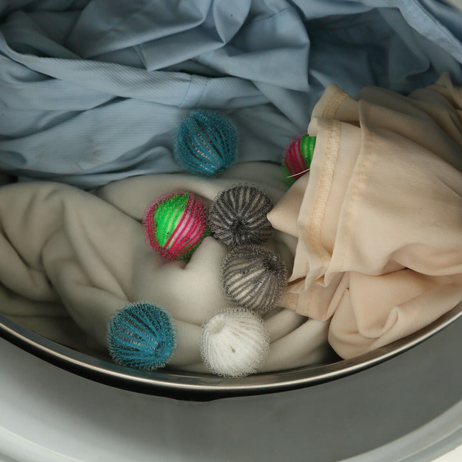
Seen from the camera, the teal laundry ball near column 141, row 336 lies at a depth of 392 mm.
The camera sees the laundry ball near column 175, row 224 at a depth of 427 mm.
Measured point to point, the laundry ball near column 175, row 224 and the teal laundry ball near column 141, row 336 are 65 mm apart.
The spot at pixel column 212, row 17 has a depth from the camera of 494 mm.
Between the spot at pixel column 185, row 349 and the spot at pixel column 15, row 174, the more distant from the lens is the spot at pixel column 15, row 174.
